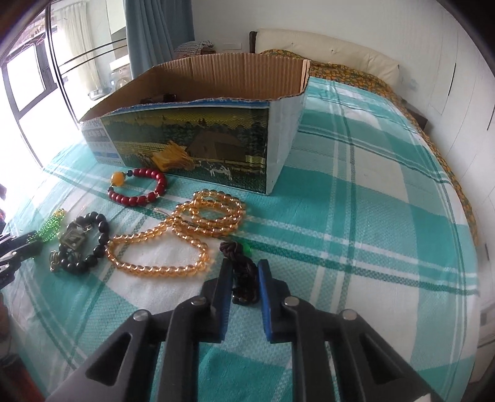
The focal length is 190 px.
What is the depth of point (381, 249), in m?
0.130
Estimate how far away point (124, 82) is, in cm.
158.0
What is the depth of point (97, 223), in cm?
15.3
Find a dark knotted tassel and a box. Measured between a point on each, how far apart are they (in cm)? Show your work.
Dark knotted tassel: at (243, 272), depth ≈ 11.7 cm
Box: at (198, 130), depth ≈ 13.2 cm
Difference in the image plane ≈ 10.7 cm
Depth difference = 13.2 - 11.7 = 1.5 cm
Distance = √(difference in the image plane² + depth difference²) = √(10.7² + 1.5²) = 10.8 cm
